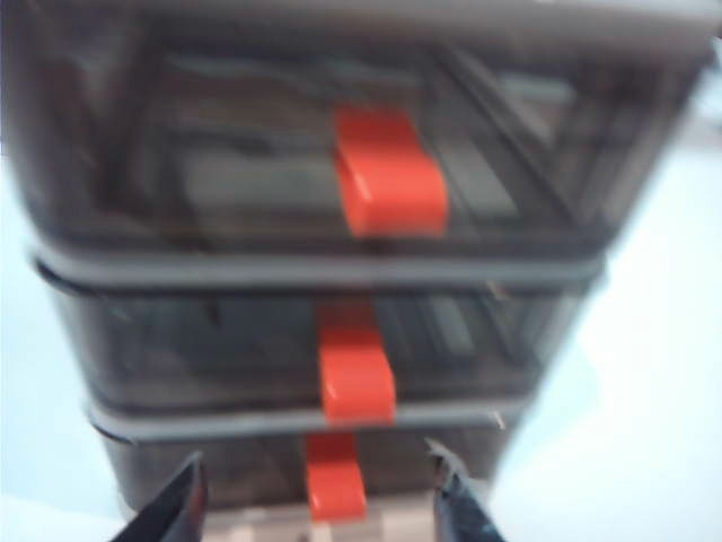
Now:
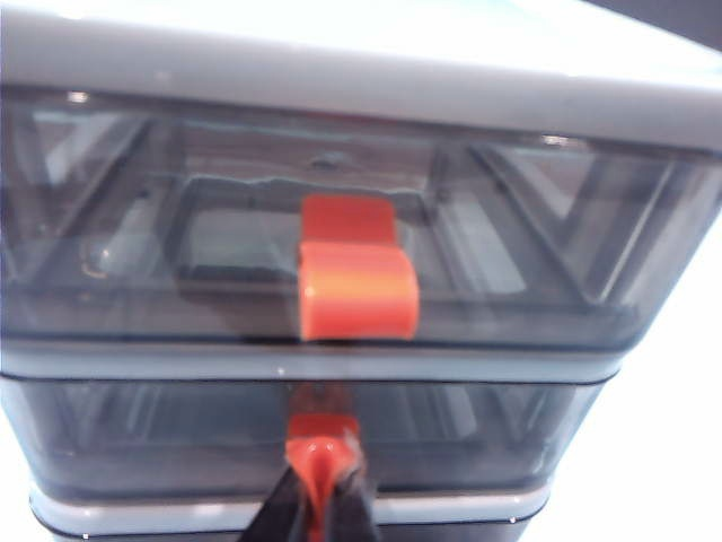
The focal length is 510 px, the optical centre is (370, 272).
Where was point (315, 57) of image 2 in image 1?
out of view
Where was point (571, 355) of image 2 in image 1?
[556, 257]
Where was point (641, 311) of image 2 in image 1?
[615, 217]
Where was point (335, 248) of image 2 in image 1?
[367, 154]
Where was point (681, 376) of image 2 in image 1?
[651, 310]
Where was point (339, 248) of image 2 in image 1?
[370, 154]
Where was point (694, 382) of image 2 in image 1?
[662, 315]
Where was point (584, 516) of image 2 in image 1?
[563, 424]
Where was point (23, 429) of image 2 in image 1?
[87, 326]
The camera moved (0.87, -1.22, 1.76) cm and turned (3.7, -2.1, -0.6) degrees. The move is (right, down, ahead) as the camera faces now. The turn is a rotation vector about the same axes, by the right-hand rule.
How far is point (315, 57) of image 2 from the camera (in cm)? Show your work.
In image 1: out of view, so can't triangulate
Estimated depth ≈ 6.7 cm
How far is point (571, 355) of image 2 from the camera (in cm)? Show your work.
In image 1: (556, 257)
Lens distortion: small
Corrected for the turn = (556, 257) rotated by (-3.7, 2.1, 0.6) degrees = (578, 292)
Parallax in y = 292 - 355 = -63 px
Pixels from centre = 292 - 272 = 20 px
Depth = (focal length * move down - pixels from centre * move ahead) / parallax = (510 * (-1.22) - 20 * 1.76) / (-63) = (-622.2 - 35.2) / (-63) = -657.4 / (-63) = 10.4 cm
